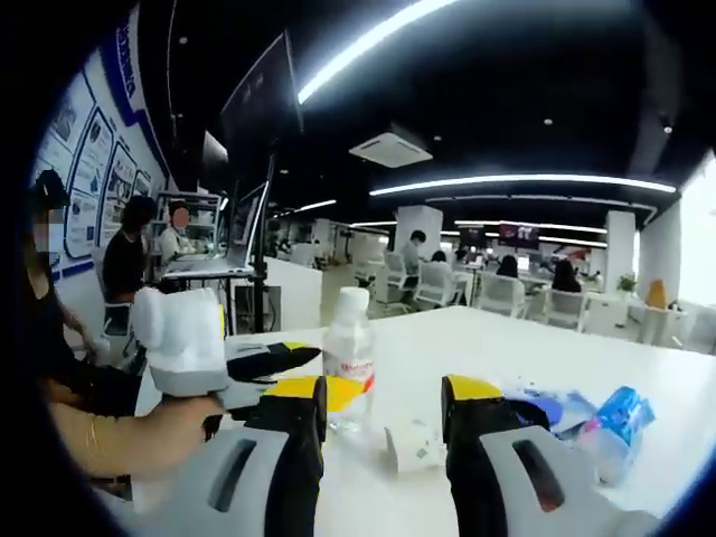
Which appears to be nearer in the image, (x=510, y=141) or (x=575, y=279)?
(x=575, y=279)

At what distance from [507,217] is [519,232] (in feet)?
6.443

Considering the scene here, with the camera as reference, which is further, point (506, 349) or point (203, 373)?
point (506, 349)

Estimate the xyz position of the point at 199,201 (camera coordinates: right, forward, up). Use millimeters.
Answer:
(-3633, 3575, 1405)

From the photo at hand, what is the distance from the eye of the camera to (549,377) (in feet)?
1.238

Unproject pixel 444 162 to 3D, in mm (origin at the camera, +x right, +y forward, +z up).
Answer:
(1243, 4135, 2115)

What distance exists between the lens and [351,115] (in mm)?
3031

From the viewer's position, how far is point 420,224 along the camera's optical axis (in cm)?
562.1

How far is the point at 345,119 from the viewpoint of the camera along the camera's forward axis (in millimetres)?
3128

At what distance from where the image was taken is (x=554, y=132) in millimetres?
2277

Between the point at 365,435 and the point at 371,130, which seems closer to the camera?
the point at 365,435

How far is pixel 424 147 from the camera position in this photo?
11.768 ft

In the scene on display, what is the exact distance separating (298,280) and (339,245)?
12.721 ft

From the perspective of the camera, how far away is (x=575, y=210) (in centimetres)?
383.5

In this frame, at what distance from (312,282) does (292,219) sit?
13.257 feet

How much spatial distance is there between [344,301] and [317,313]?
6.707 ft

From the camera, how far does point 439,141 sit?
3.472 metres
